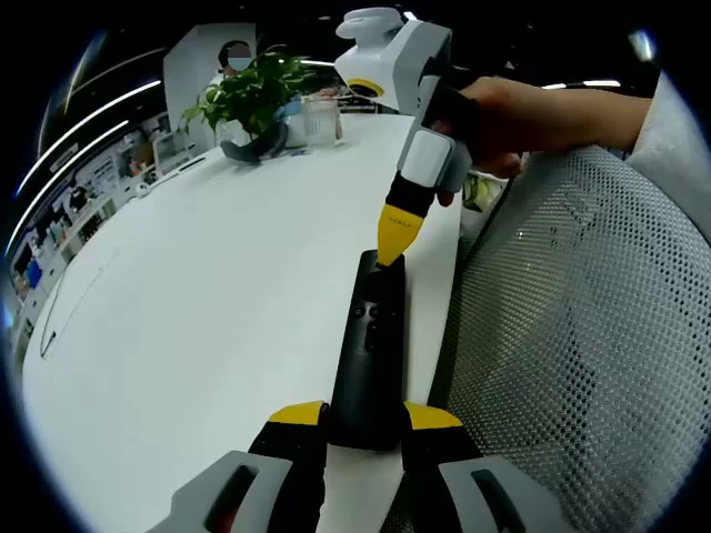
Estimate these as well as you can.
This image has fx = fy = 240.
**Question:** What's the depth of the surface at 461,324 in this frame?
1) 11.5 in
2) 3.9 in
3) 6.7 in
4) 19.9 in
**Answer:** 3) 6.7 in

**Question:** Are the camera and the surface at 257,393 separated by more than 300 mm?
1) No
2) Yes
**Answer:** 1) No

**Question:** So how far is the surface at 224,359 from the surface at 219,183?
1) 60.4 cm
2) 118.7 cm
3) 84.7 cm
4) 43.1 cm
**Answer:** 4) 43.1 cm

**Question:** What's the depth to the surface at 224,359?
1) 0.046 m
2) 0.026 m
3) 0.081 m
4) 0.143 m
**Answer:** 4) 0.143 m

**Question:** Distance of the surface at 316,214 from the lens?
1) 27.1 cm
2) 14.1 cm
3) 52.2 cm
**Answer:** 1) 27.1 cm

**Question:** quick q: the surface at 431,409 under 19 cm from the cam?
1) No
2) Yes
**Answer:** 2) Yes

